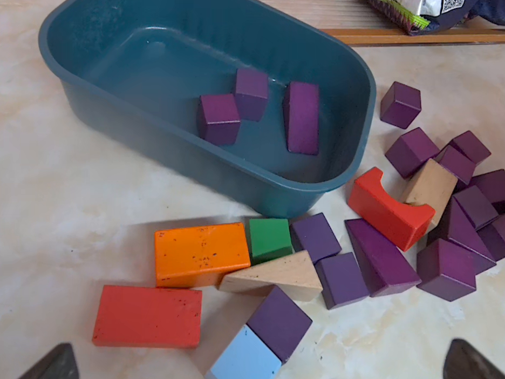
Measured along its longest side, the red block seen at [145, 317] is about 59 mm.
The camera is separated from the green block seen at [268, 230] by 264 mm.
The camera sees the light-blue block seen at [243, 371] at a depth of 197 mm.
